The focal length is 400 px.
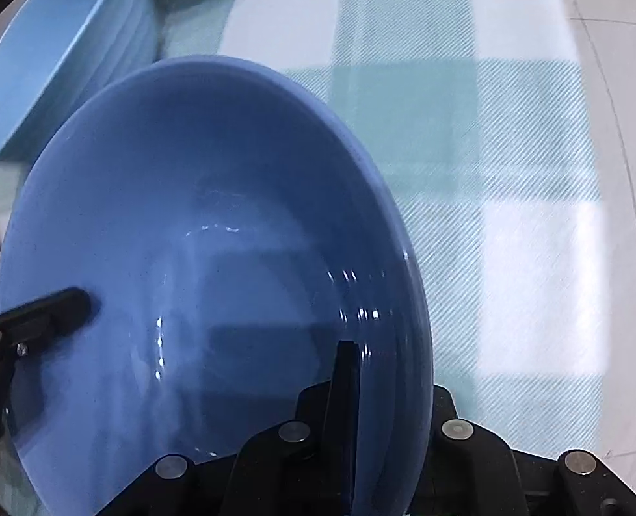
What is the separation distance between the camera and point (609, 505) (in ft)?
0.153

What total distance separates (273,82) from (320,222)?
0.168 feet

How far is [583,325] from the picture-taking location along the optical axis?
0.129 m

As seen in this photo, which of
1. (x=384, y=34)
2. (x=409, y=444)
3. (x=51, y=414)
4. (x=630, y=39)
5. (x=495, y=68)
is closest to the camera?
(x=409, y=444)

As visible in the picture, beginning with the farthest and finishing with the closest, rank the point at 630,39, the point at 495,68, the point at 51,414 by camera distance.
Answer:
the point at 630,39
the point at 495,68
the point at 51,414

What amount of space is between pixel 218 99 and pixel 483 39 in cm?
13.3

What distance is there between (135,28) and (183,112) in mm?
116

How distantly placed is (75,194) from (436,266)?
5.73 inches

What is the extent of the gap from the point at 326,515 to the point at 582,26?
2.773 feet

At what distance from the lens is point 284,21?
202mm

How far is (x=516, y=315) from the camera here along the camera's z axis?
140 millimetres

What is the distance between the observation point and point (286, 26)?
0.658ft

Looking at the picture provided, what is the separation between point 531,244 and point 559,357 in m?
0.046

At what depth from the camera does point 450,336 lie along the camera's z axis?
0.484ft

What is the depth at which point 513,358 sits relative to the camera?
138mm

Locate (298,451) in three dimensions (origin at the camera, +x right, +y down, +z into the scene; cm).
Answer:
(-0.5, 3.8, 7.2)

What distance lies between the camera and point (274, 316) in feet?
0.492

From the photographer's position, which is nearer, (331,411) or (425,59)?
(331,411)

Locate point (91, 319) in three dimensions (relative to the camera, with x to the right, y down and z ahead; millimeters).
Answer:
(-100, 26, 153)

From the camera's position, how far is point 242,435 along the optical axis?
150 mm

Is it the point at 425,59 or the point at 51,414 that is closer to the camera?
the point at 51,414

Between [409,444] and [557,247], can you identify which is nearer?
[409,444]

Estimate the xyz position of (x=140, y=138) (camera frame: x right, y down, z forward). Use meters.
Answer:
(-0.064, -0.042, 0.128)
